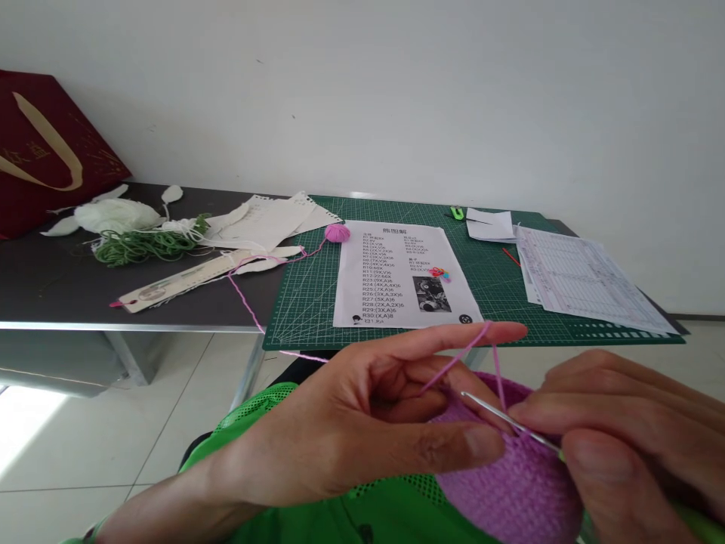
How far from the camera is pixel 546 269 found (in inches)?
17.02

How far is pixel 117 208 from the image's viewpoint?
1.138 ft

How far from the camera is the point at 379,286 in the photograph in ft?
1.185

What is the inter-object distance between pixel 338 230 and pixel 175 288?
24.7cm

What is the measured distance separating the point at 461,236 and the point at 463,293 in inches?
7.56

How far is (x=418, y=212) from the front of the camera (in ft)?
1.799

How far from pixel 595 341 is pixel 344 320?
0.360m

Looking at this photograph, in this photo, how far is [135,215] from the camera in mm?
359

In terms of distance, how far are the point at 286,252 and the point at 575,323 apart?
465 mm

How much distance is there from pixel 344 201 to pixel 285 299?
345 millimetres

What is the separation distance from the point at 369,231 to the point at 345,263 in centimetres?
12.2

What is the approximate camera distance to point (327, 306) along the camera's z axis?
32.7 centimetres

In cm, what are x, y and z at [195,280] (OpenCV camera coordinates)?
(-22.6, 1.5, 33.6)

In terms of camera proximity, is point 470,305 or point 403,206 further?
point 403,206

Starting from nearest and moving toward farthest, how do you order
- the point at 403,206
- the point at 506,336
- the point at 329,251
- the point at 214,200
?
the point at 506,336 < the point at 329,251 < the point at 214,200 < the point at 403,206

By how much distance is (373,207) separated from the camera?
53.9cm

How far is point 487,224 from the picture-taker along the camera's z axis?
1.695 ft

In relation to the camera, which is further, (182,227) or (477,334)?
(182,227)

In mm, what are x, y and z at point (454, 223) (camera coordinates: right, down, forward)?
(205, -144, 522)

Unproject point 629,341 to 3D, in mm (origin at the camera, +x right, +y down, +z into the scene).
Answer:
(396, 136, 338)

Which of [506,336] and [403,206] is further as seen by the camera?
[403,206]

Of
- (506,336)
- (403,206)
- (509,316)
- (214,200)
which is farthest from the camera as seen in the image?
(403,206)

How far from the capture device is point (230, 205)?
48.0 centimetres
